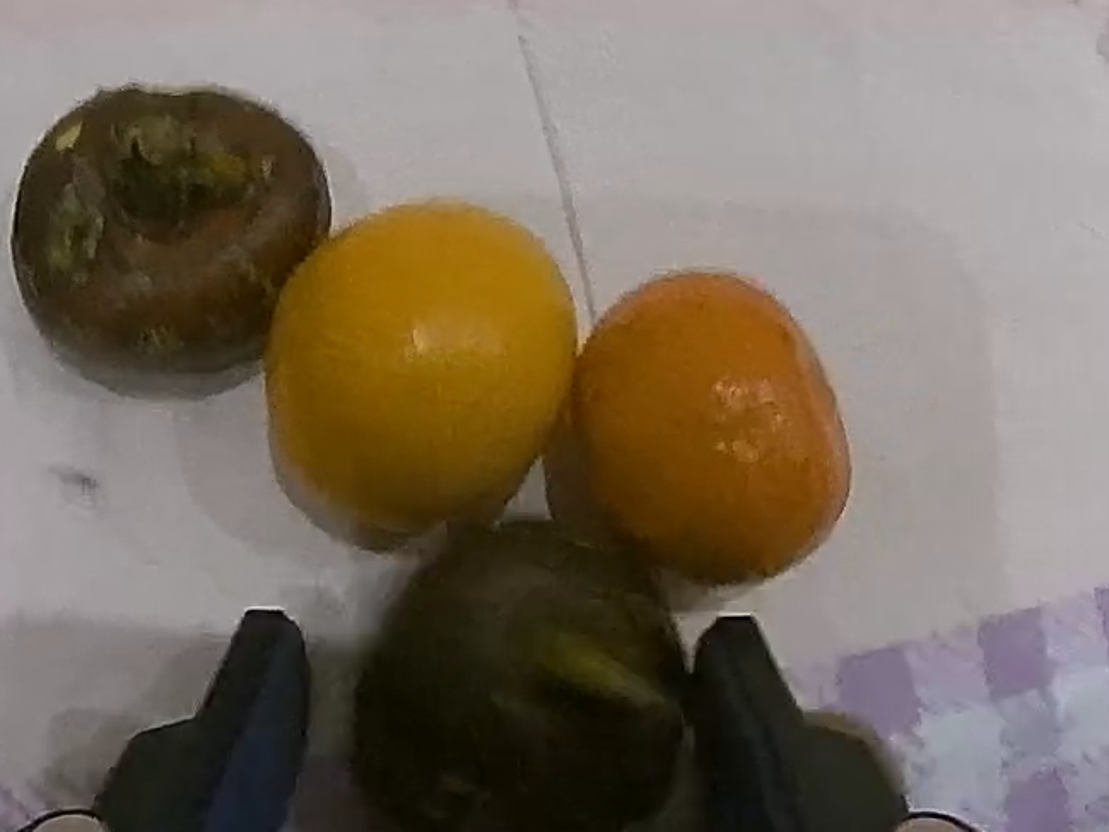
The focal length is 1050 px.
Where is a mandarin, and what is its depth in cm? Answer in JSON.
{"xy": [715, 424], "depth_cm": 11.3}
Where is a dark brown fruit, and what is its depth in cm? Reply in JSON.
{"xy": [518, 714], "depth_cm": 10.3}
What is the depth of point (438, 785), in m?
0.104
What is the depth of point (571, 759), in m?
0.104
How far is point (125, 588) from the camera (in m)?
0.125
